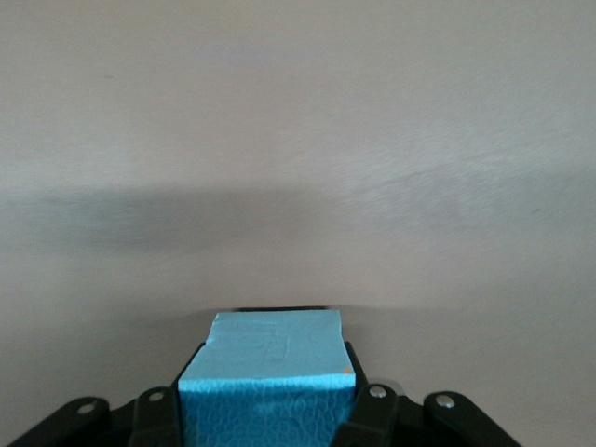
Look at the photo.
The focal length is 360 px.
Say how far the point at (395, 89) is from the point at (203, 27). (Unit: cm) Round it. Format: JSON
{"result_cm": 10}

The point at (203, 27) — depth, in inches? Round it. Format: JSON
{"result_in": 7}

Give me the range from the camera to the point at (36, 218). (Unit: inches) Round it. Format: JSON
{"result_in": 7}

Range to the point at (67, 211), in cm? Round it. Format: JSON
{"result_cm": 18}

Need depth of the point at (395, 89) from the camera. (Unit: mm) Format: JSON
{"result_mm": 175}

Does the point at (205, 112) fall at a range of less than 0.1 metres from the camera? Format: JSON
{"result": false}

